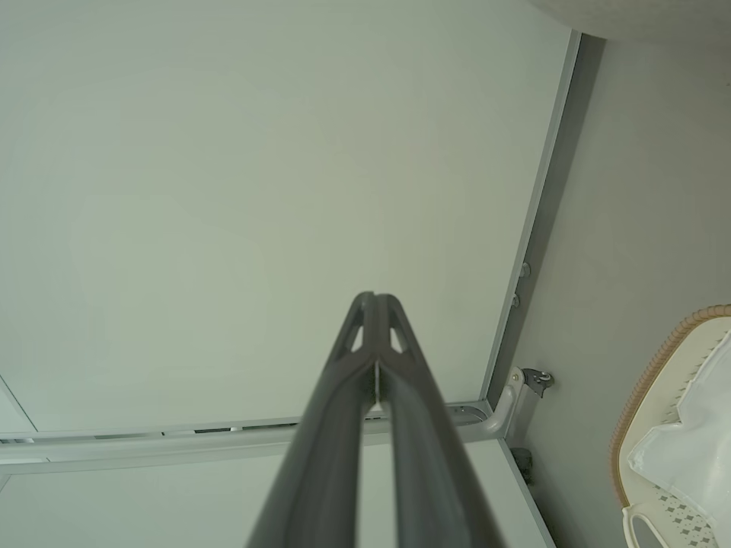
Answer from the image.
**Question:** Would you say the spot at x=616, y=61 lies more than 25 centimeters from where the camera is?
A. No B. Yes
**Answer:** B.

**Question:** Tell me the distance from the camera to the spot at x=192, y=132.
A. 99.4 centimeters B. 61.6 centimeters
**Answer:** B.

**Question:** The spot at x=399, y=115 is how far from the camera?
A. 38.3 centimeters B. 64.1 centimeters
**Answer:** B.

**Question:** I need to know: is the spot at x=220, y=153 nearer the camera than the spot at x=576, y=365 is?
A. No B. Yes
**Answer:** B.

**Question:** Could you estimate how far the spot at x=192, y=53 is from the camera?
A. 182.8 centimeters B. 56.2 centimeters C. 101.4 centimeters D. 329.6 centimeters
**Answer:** B.

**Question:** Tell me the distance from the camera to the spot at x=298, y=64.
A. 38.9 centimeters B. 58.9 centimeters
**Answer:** B.

